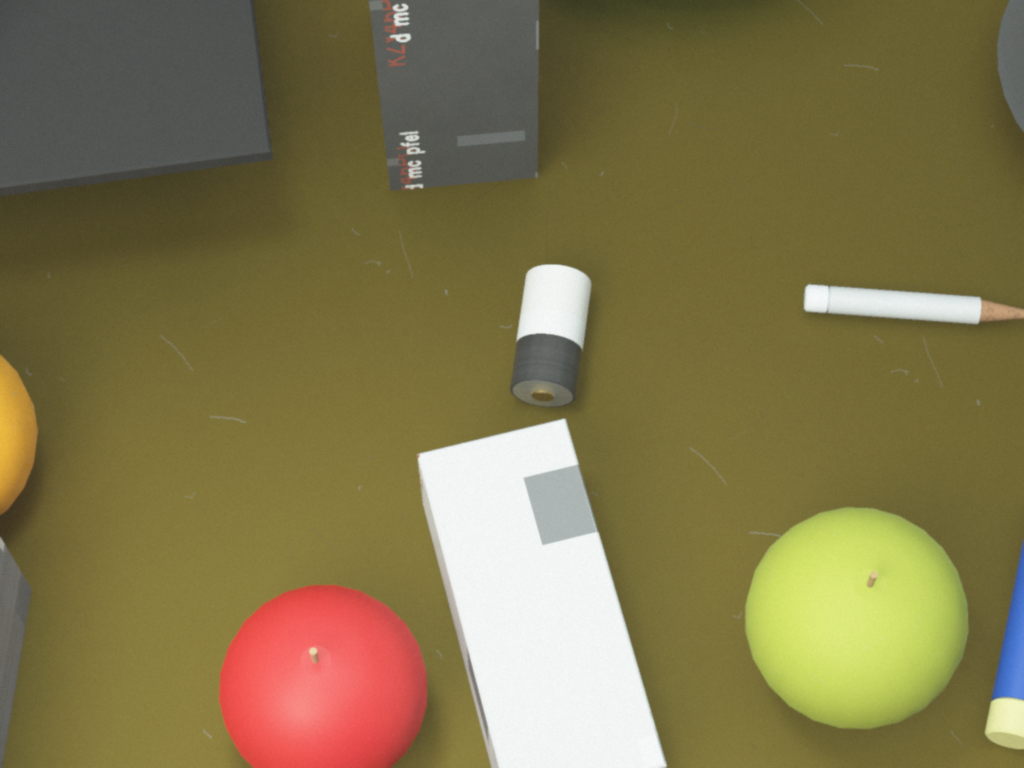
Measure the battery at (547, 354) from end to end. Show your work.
Real size ≈ 5.5 cm
Endpoints: (541, 406), (560, 266)
Apparent size = √((560 - 541)² + (406 - 266)²) = 141 px
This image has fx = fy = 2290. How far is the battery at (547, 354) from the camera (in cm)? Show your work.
Distance = focal length · real size / apparent size = 2290 · 5.5 / 141 = 89.3 cm
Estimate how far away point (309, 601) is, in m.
0.800
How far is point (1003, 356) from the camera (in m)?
0.905
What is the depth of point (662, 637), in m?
0.858
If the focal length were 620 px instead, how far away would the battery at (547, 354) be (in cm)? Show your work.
Distance = focal length · real size / apparent size = 620 · 5.5 / 141 = 24.2 cm
